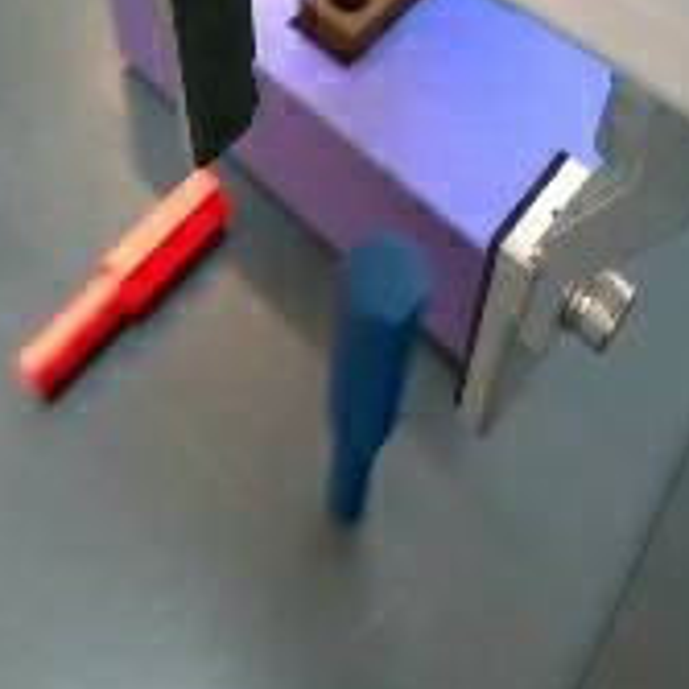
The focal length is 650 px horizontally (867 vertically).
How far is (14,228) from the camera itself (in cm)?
28.6

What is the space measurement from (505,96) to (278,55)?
3.68 inches

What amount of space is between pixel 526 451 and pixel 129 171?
0.673 feet

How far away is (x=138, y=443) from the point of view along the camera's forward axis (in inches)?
9.67

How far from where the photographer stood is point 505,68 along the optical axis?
0.275m

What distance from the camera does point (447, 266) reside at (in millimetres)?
247

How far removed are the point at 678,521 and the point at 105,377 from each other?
223 mm

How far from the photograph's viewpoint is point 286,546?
0.234 m

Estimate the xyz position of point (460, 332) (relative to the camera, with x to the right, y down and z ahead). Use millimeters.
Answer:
(46, -4, 260)

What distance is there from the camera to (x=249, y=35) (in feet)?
0.513

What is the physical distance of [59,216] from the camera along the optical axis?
29.2 cm

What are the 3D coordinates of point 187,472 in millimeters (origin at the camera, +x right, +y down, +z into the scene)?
(-60, 37, 242)

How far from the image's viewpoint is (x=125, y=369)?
26.0 cm

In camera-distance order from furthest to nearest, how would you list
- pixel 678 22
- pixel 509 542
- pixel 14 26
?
pixel 14 26
pixel 509 542
pixel 678 22

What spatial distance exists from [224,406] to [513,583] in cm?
12.1

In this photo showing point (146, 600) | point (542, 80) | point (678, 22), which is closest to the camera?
point (678, 22)

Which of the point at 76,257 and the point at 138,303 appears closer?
the point at 138,303

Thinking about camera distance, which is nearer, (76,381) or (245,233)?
(76,381)

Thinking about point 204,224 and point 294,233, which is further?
point 294,233

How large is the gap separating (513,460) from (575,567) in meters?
0.037

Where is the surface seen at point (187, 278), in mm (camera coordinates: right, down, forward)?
(-69, -22, 282)

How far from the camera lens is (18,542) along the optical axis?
0.225m

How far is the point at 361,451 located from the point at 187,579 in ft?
0.252
